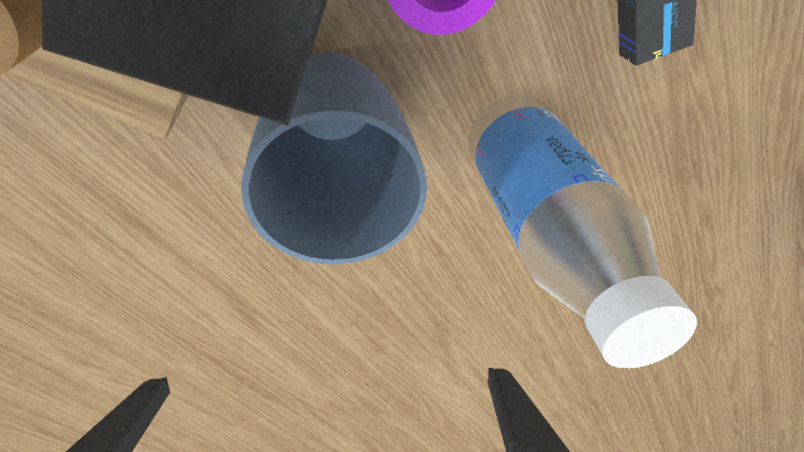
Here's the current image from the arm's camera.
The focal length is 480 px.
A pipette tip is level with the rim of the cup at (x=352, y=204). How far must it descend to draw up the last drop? Approx. 8.1 cm
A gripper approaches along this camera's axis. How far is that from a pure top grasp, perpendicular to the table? Approx. 39°
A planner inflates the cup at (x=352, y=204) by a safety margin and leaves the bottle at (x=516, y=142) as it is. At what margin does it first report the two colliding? Approx. 4.3 cm
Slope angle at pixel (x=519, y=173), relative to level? Approx. 90°
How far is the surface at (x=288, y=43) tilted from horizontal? Approx. 0°
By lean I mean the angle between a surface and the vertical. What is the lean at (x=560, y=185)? Approx. 1°
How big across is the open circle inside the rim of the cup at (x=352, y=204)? Approx. 5.8 cm
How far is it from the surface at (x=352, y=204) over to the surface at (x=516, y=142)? Approx. 7.8 cm
